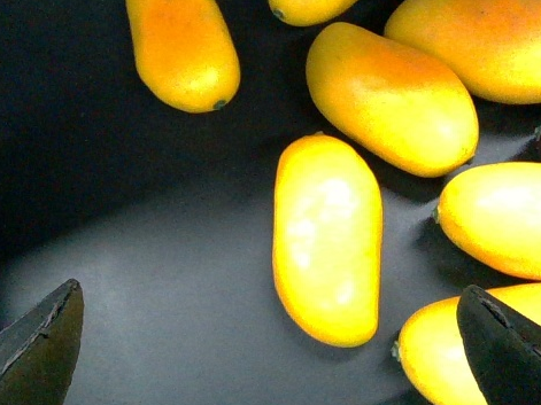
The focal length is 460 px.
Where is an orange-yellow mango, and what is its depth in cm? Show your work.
Position in the image: (391, 93)
Edge pixels: (308, 53), (476, 145)
Size in pixels = sqrt((476 - 308)^2 + (145 - 53)^2) = 192 px
Actual size ≈ 11.4 cm
Depth = focal length * actual size / size in pixels = 460 * 11.4 / 192 = 27.3 cm
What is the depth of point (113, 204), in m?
0.31
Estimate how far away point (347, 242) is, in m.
0.24
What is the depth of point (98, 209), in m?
0.31
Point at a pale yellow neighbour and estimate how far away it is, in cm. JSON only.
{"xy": [526, 216], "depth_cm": 22.1}
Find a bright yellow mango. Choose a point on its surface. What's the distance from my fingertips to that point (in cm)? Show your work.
Where the fingertips would meet: at (268, 299), depth ≈ 10.0 cm
Bright yellow mango: at (326, 240), depth ≈ 23.7 cm
Forward = object depth - fingertip depth = 23.7 - 10.0 = 13.7 cm
Right of the fingertips ≈ 4.1 cm
Down from the fingertips ≈ 0.0 cm
Distance = sqrt(forward^2 + right^2 + down^2) = sqrt(13.7^2 + 4.1^2 + 0.0^2) = 14.3 cm
